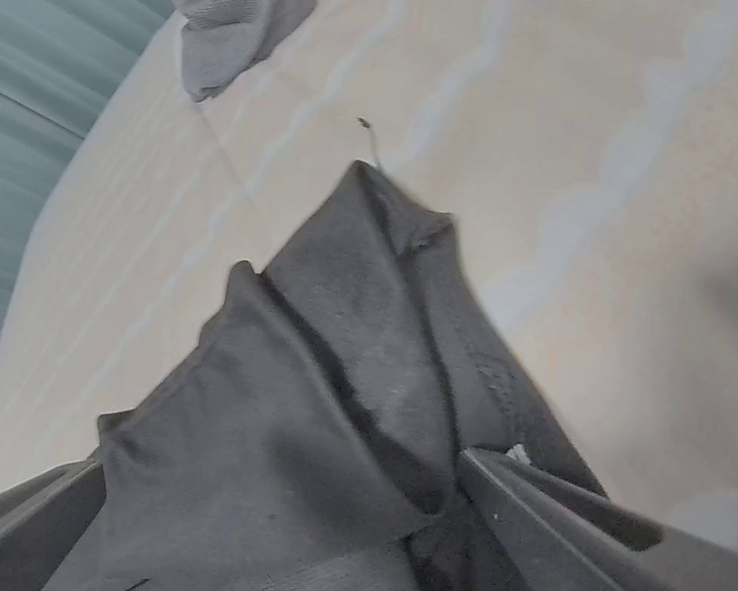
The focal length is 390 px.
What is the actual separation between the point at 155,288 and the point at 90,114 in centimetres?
150.8

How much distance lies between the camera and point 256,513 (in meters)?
0.110

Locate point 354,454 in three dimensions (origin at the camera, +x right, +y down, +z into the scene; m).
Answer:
(-0.003, 0.043, 0.101)

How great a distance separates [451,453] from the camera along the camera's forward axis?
0.312 feet

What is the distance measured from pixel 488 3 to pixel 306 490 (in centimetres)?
20.2

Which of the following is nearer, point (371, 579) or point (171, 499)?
point (371, 579)

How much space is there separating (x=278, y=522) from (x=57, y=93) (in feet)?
5.602

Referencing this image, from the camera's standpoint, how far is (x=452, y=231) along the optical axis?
0.415 ft

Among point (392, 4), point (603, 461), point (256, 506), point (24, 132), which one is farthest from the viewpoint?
point (24, 132)

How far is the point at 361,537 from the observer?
0.303 ft

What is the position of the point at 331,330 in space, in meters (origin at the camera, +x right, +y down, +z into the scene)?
(-0.012, 0.011, 0.125)

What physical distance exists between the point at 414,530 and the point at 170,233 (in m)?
0.243

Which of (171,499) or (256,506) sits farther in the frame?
(171,499)

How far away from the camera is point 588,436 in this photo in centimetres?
8.7

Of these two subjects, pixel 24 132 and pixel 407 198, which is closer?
pixel 407 198

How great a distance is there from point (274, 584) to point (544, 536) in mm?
81

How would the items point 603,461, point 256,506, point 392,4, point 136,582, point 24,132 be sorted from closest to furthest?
point 603,461, point 256,506, point 136,582, point 392,4, point 24,132

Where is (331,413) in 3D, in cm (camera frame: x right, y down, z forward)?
(-1.0, 3.4, 10.8)

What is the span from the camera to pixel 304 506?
103mm

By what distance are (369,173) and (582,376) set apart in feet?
0.320

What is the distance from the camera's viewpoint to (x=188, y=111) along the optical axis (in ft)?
1.085

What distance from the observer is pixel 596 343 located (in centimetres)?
9.3

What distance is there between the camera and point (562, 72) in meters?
0.119
